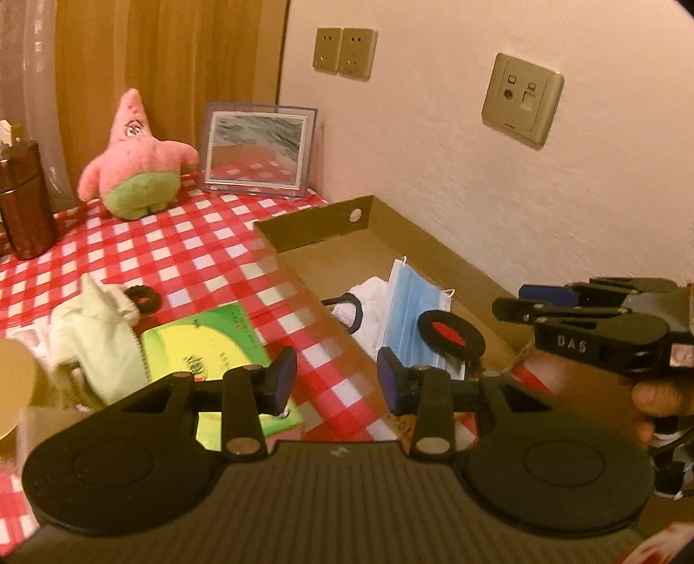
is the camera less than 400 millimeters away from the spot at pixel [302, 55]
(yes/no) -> no
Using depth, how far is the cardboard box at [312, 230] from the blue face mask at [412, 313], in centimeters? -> 21
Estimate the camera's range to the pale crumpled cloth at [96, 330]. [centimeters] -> 23
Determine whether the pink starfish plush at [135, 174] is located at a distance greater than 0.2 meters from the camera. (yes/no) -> yes
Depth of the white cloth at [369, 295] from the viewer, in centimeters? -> 35
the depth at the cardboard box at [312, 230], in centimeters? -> 48
